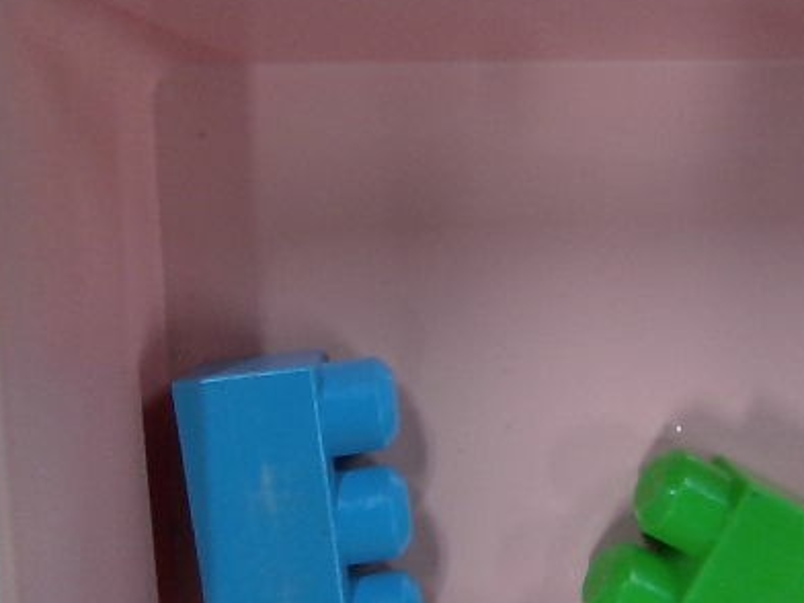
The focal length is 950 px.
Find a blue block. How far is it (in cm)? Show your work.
Pixel: (290, 521)
Edge pixels: (198, 543), (409, 513)
Size in pixels = sqrt((409 - 198)^2 + (543 - 513)^2) = 213 px
Physical size ≈ 6.1 cm
Distance from the camera = focal length * physical size / size in pixels = 950 * 6.1 / 213 = 27.2 cm
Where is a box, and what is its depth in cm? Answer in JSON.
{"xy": [768, 193], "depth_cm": 31.5}
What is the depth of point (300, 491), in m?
0.272
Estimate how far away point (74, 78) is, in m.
0.239
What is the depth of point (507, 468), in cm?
31.6
